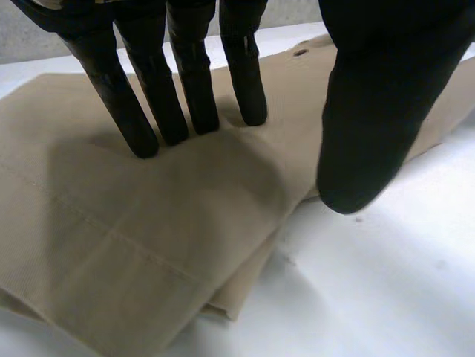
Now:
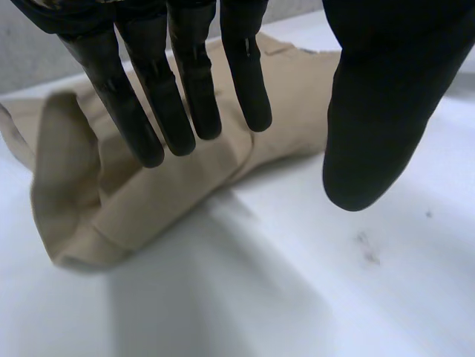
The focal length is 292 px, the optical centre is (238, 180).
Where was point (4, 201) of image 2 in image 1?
out of view
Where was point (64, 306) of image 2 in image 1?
out of view
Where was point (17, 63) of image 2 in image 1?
out of view
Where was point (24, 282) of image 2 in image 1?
out of view
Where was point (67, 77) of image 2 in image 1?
[41, 59]
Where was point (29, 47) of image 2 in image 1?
out of view
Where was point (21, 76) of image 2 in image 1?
out of view
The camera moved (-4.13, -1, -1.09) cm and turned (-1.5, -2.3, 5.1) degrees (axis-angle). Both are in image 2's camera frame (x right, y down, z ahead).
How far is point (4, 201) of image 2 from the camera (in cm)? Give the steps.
In image 1: out of view, so can't triangulate
Estimated depth ~ 34.7 cm
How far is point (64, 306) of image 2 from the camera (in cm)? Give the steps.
In image 1: out of view, so can't triangulate
Estimated depth ~ 26.2 cm
